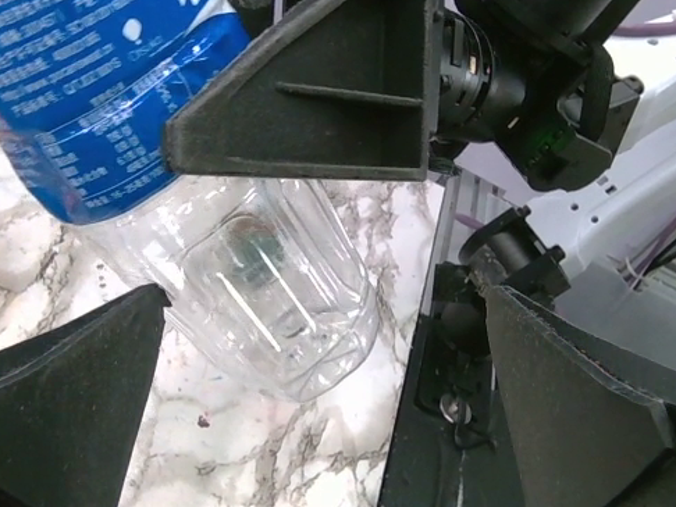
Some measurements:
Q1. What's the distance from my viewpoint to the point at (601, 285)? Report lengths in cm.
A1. Approximately 72.0 cm.

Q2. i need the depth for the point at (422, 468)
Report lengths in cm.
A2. Estimated at 43.6 cm.

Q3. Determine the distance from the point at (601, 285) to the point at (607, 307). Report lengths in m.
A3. It's about 0.039 m.

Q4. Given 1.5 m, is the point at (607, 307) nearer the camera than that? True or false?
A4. True.

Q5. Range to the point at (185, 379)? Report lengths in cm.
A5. The point at (185, 379) sits about 40.9 cm away.

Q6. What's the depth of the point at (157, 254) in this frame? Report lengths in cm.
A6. It's 14.5 cm away.

